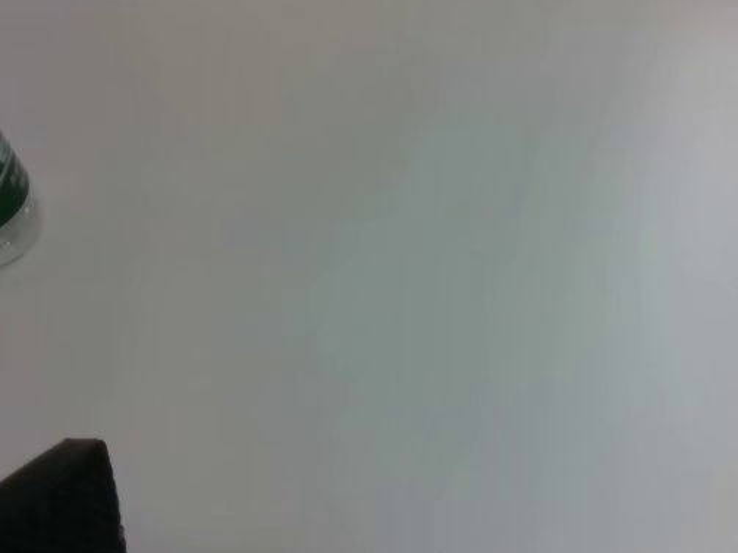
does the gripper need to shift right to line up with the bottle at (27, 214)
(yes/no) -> No
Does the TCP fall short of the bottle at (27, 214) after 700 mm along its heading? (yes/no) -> No
